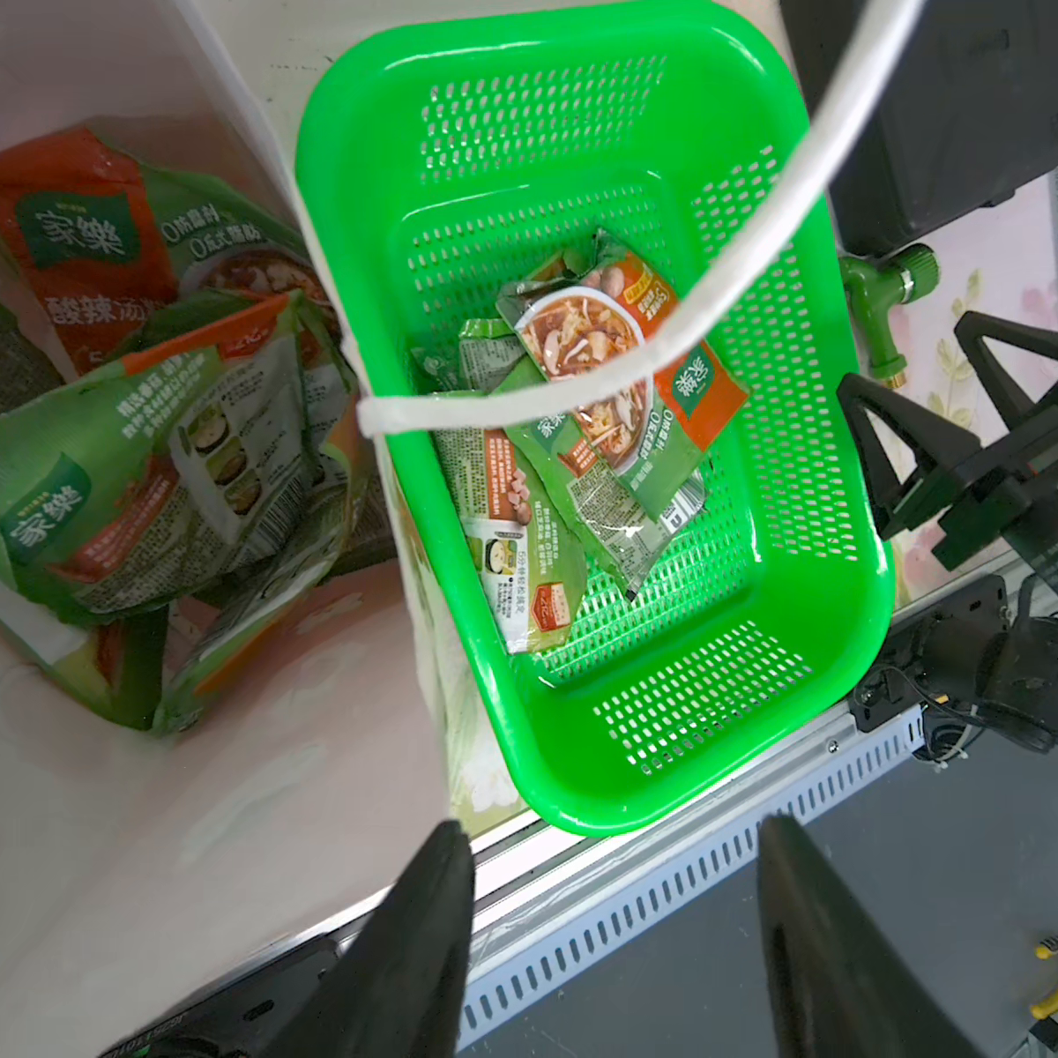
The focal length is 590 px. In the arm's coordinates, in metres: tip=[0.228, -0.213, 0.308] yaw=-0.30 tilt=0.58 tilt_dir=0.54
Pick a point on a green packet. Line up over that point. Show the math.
Green packet: pixel (142, 482)
Spot straight below the gripper: (454, 622)
Error right in the picture: about -0.105 m
Error up in the picture: about 0.056 m
Picture right, in the arm's axes = (cos(yaw), sin(yaw)) = (cos(-0.30), sin(-0.30)) = (0.955, -0.296)
Picture up, in the arm's axes = (-sin(yaw), cos(yaw)) = (0.296, 0.955)
Move = error right * picture right + error up * picture up = -0.105 * (0.955, -0.296) + 0.056 * (0.296, 0.955) = (-0.084, 0.085) m
Goal = tip + move = (0.228, -0.213) + (-0.084, 0.085) = (0.144, -0.128) m
Length of the move = sqrt((-0.084)^2 + 0.085^2) = 0.120 m
Already lined up (within 0.02 m)? 0.120 >= 0.02, so no
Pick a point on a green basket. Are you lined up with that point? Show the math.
Green basket: pixel (488, 137)
Spot straight below the gripper: (454, 622)
Error right in the picture: about 0.032 m
Error up in the picture: about 0.225 m
Picture right, in the arm's axes = (cos(yaw), sin(yaw)) = (cos(-0.30), sin(-0.30)) = (0.955, -0.296)
Picture up, in the arm's axes = (-sin(yaw), cos(yaw)) = (0.296, 0.955)
Move = error right * picture right + error up * picture up = 0.032 * (0.955, -0.296) + 0.225 * (0.296, 0.955) = (0.097, 0.205) m
Goal = tip + move = (0.228, -0.213) + (0.097, 0.205) = (0.325, -0.008) m
Length of the move = sqrt(0.097^2 + 0.205^2) = 0.227 m
Lined up (within 0.02 m)? 0.227 >= 0.02, so no
